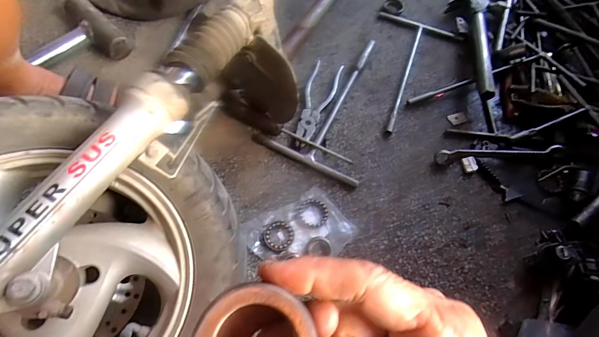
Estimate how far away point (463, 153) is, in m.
0.567
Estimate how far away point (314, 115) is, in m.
0.600
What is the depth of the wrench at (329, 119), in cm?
61.4
